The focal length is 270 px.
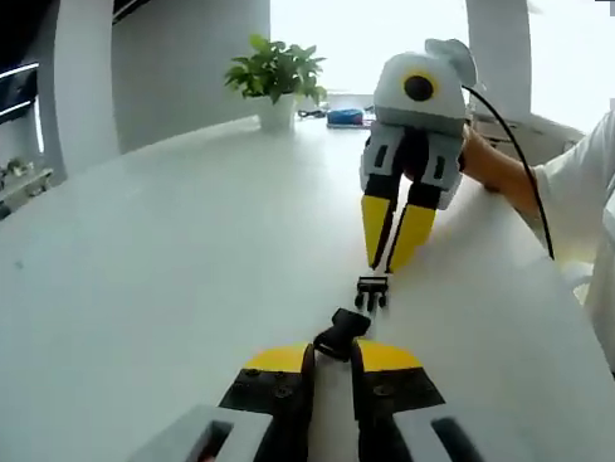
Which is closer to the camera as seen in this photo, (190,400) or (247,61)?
(190,400)

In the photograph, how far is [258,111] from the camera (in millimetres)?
903

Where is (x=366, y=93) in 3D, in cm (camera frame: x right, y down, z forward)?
(51.3, -121.7, 211.7)

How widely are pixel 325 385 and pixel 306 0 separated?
275.2 centimetres

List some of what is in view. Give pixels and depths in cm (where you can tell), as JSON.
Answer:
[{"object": "bright window", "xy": [364, 10]}, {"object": "potted plant", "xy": [276, 74], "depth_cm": 81.7}, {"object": "cable", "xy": [531, 179]}]

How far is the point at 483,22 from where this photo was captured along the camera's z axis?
1.401 meters

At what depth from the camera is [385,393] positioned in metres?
0.073

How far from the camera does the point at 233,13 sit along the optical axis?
1.894m

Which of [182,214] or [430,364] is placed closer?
[430,364]

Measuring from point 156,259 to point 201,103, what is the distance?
2.752m

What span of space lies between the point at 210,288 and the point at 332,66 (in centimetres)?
244.6

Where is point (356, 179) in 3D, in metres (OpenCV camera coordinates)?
(0.071, -0.075, 0.382)

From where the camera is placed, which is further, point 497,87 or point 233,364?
point 497,87

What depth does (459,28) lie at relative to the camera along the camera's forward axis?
61.10 inches

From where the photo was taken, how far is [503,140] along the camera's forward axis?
1.727 m

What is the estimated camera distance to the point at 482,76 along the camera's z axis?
1.669 m

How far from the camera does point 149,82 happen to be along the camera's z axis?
2369mm

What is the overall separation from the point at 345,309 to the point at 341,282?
0.039 metres
